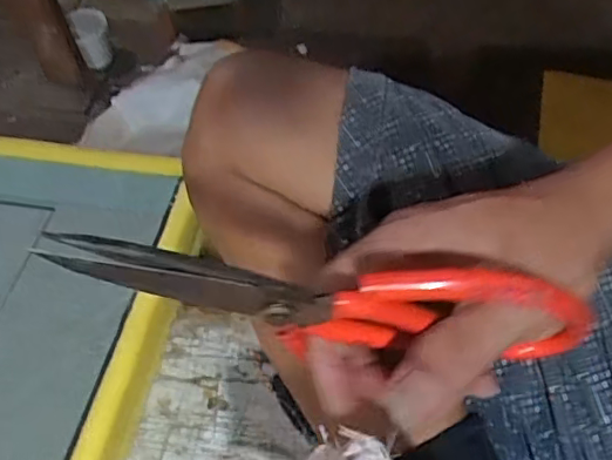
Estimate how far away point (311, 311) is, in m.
0.217
